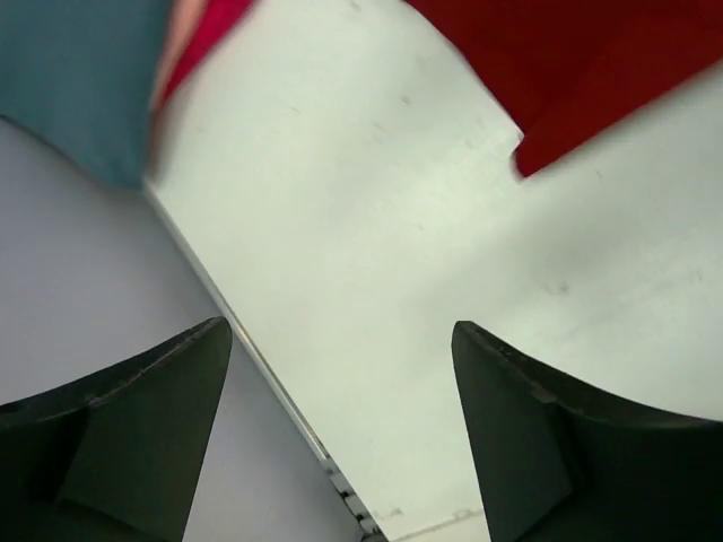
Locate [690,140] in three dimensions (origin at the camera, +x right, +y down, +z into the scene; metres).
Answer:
(0.213, -0.088, 0.278)

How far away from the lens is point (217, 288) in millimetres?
481

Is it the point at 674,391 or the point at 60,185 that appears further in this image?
the point at 60,185

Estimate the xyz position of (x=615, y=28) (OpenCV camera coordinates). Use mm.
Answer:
(167, -161, 281)

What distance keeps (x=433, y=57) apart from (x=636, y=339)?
0.257m

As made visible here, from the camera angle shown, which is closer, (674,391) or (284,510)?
(674,391)

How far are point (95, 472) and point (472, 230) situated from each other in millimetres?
314

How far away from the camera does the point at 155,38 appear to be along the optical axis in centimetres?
37.1

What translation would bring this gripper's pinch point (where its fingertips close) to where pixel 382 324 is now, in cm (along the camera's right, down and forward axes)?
(2.9, 2.5, 25.2)

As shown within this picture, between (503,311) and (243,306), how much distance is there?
0.264 metres

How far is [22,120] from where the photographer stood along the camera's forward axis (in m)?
0.455

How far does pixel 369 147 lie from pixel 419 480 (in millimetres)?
312

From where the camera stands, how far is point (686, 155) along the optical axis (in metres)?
0.281

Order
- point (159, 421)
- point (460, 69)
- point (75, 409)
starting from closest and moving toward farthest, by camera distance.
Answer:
point (75, 409) → point (159, 421) → point (460, 69)

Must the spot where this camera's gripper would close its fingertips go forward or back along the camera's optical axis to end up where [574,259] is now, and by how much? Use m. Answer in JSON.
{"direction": "forward", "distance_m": 0.173}

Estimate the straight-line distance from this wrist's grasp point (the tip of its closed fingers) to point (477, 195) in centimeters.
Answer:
23.1

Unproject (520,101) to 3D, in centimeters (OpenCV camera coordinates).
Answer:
(11.7, -12.7, 31.4)

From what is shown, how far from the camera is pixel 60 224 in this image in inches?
17.85

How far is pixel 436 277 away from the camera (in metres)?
0.370

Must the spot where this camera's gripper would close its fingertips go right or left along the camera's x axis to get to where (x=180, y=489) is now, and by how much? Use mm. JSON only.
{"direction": "left", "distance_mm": 41}

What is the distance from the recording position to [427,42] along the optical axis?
33.3 cm

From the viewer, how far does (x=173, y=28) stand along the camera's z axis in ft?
1.236

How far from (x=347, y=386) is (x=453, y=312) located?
0.135 metres

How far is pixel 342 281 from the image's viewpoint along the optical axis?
410mm

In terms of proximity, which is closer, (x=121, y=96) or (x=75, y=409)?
(x=75, y=409)

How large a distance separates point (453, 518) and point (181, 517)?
36.7 centimetres

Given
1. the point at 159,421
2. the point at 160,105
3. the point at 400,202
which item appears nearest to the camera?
the point at 159,421
